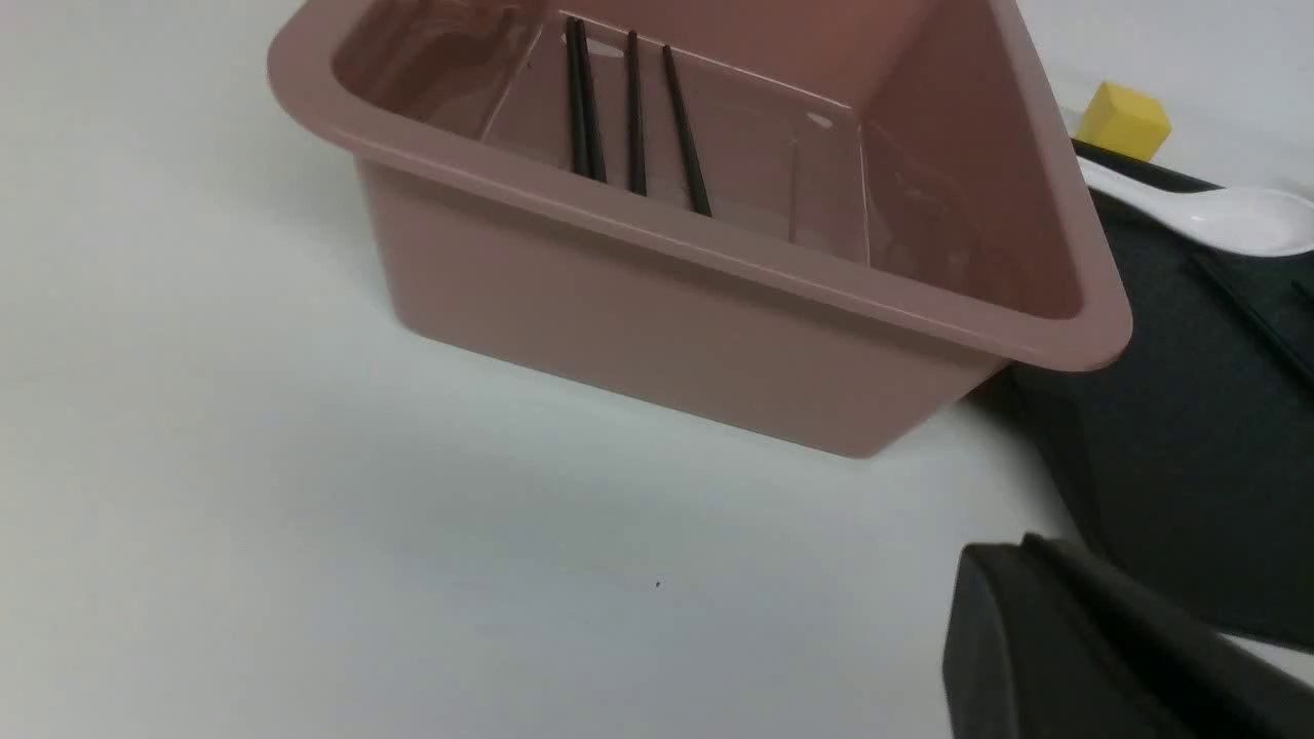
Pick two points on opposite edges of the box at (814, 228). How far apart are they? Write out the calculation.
Real size ≈ 20.1 cm
Opposite edges: (374, 228), (1102, 228)
Size in the image = 1102 - 374 = 728 px
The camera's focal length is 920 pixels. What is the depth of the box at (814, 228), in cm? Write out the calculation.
Distance from the camera = focal length * real size / size in the image = 920 * 20.1 / 728 = 25.4 cm
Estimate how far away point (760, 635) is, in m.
0.25
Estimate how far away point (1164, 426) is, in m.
0.35
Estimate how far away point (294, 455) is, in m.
0.24
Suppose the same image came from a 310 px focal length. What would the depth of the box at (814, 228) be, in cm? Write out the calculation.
Distance from the camera = focal length * real size / size in the image = 310 * 20.1 / 728 = 8.6 cm
